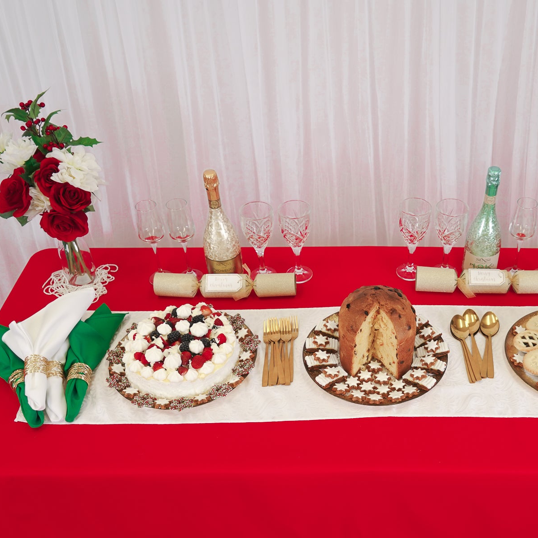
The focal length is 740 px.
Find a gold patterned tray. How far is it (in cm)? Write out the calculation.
Pixel: (197, 400)
Edge pixels: (109, 386), (255, 357)
Size in pixels = √((255 − 109)² + (386 − 357)²) = 149 px
Physical size ≈ 32.5 cm
Distance = focal length × physical size ÷ size in pixels = 740 × 32.5 ÷ 149 = 161.4 cm
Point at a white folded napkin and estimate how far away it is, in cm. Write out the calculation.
Pixel: (47, 342)
Edge pixels: (29, 404), (63, 295)
Size in pixels = √((63 − 29)² + (404 − 295)²) = 114 px
Physical size ≈ 25.0 cm
Distance = focal length × physical size ÷ size in pixels = 740 × 25.0 ÷ 114 = 162.3 cm
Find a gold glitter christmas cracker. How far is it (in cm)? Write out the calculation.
Pixel: (225, 285)
Edge pixels: (154, 285), (294, 285)
Size in pixels = 294 − 154 = 140 px
Physical size ≈ 35.9 cm
Distance = focal length × physical size ÷ size in pixels = 740 × 35.9 ÷ 140 = 189.8 cm
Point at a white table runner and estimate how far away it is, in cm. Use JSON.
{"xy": [427, 404], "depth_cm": 159.6}
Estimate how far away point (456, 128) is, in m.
2.197
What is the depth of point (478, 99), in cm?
215.1
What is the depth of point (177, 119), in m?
2.202
